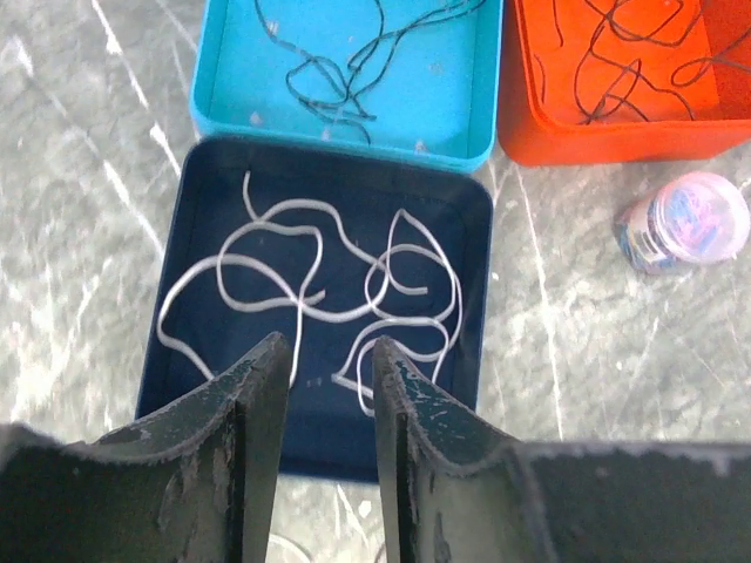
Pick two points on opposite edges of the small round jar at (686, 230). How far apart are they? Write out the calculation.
Actual span ~ 5.4 cm
Edge pixels: (664, 186), (703, 264)
Apparent span = sqrt((703 - 664)**2 + (264 - 186)**2) = 87 px
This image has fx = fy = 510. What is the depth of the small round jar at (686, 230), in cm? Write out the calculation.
Depth = focal length * actual span / apparent span = 510 * 5.4 / 87 = 31.7 cm
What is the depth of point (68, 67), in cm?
34.4
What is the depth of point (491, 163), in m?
0.366
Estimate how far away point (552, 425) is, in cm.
34.3
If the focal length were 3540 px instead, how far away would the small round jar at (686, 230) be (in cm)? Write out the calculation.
Depth = focal length * actual span / apparent span = 3540 * 5.4 / 87 = 219.7 cm
